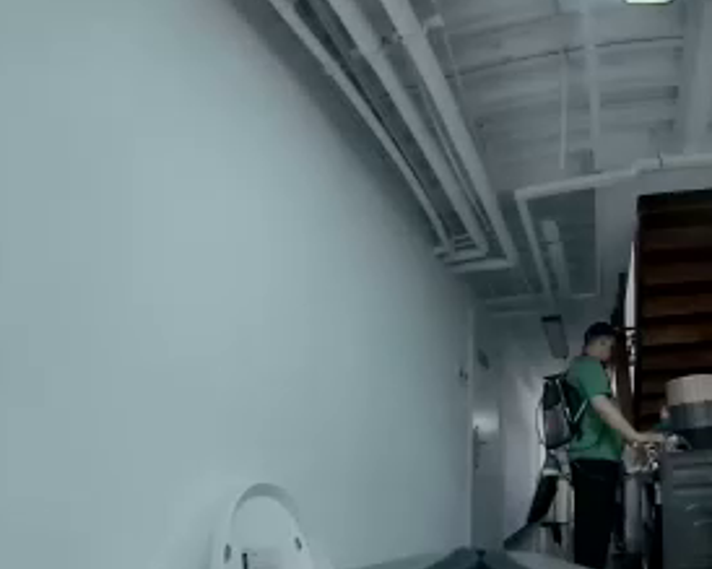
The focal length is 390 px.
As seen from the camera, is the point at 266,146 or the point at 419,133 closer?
the point at 266,146

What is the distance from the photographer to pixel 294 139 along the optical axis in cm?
156.4

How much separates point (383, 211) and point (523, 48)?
3.473 ft

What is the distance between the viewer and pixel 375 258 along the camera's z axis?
1963 mm

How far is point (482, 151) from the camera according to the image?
2.256m

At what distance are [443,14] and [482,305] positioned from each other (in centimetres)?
252.9

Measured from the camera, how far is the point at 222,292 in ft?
3.826

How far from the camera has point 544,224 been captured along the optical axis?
2.356 m

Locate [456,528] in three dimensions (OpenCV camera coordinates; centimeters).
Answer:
(59.9, 162.5, 222.6)

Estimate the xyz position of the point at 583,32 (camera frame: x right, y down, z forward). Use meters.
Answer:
(0.850, -1.102, 1.363)

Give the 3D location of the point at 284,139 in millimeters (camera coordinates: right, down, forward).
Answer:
(-274, -537, 1504)

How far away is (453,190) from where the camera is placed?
7.020 ft

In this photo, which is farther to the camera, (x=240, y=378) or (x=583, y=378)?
(x=583, y=378)

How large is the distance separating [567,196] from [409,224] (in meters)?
1.056

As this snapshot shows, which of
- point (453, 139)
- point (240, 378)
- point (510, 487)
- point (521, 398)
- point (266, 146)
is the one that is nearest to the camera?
point (240, 378)

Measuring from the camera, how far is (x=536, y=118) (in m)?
1.968

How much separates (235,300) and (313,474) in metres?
0.643

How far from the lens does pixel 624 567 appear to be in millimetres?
1856

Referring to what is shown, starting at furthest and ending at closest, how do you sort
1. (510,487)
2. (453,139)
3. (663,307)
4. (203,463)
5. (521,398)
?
(521,398) > (510,487) > (663,307) > (453,139) > (203,463)

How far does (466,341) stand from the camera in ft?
9.704

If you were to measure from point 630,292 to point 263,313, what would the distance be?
2826mm

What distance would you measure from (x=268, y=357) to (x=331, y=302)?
41.2 cm

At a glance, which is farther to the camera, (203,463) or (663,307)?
(663,307)
